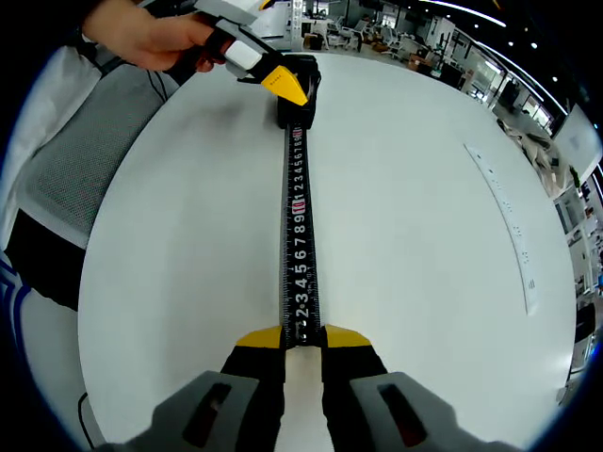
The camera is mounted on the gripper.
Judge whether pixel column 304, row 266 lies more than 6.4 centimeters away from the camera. Yes.
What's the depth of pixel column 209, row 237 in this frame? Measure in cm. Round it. 15 centimeters.
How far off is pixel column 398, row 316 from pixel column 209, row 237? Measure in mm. 163 millimeters.
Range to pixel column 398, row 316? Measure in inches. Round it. 5 inches.
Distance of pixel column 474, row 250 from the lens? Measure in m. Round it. 0.16 meters.
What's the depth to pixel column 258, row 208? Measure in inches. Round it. 7 inches.
